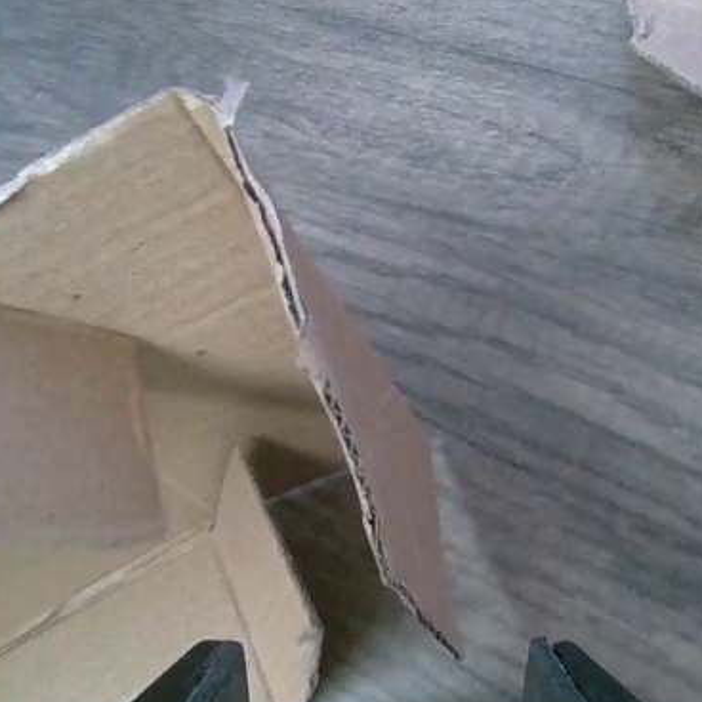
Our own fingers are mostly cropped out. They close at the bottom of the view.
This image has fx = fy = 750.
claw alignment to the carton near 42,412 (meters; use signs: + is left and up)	+0.047, +0.029
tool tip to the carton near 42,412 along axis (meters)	0.020
